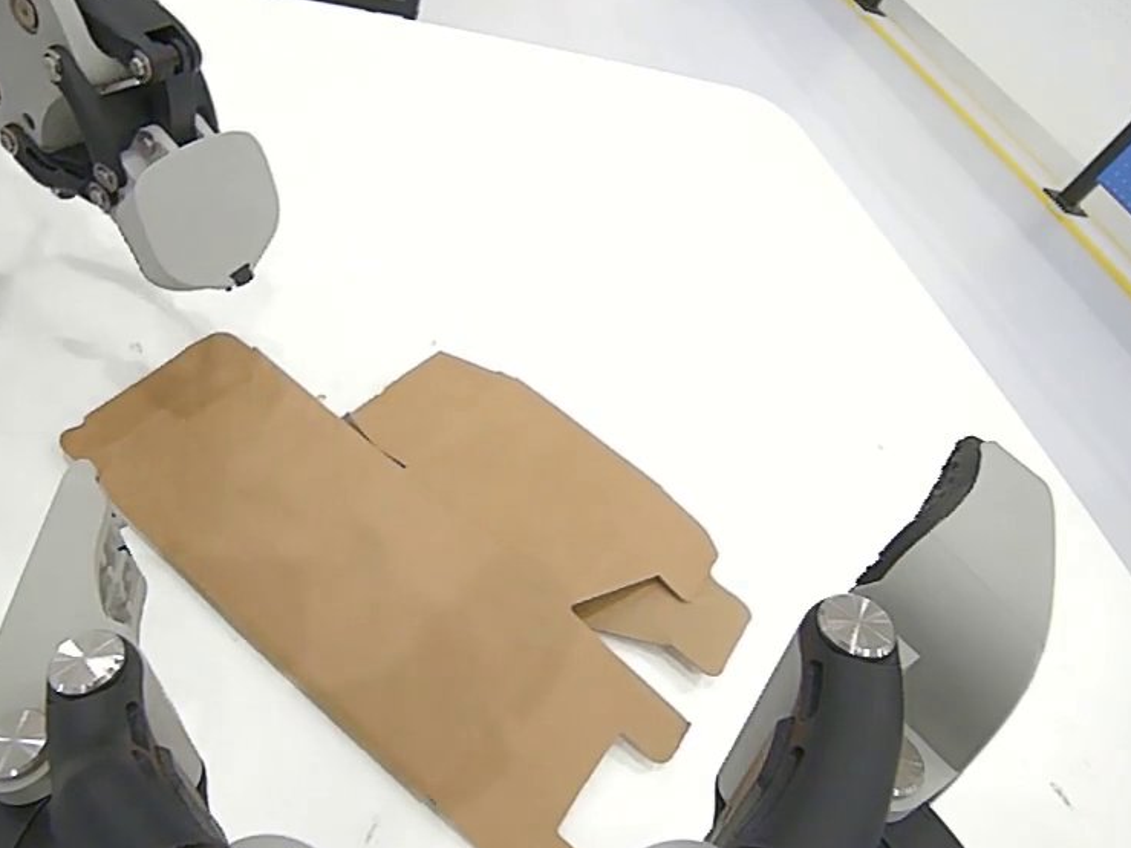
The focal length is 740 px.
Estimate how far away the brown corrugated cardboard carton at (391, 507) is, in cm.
28.7
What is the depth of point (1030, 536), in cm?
9.0
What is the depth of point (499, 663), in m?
0.263
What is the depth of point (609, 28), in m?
2.237
